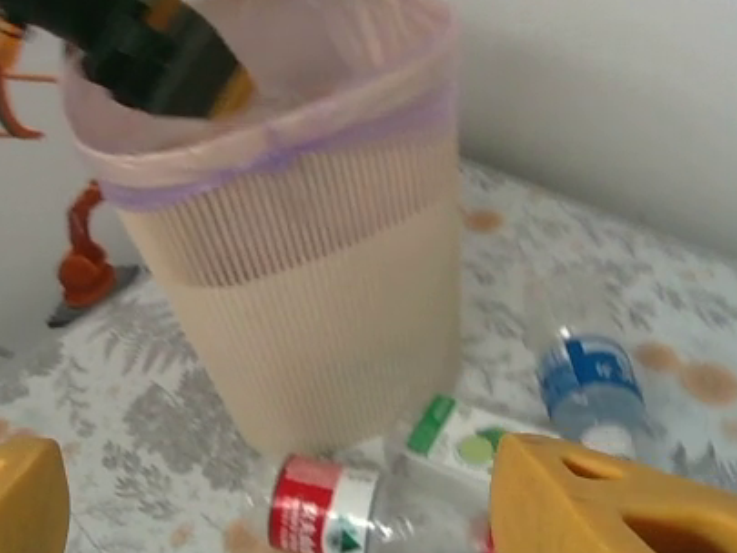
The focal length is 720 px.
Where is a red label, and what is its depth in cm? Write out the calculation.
Pixel: (302, 493)
Edges: (292, 551), (312, 460)
Apparent size = sqrt((312 - 292)**2 + (551 - 460)**2) = 93 px
True size ~ 5.7 cm
Depth = focal length * true size / apparent size = 720 * 5.7 / 93 = 44.1 cm
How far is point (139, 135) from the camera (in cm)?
48.3
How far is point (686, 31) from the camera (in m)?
0.598
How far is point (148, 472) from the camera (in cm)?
58.5
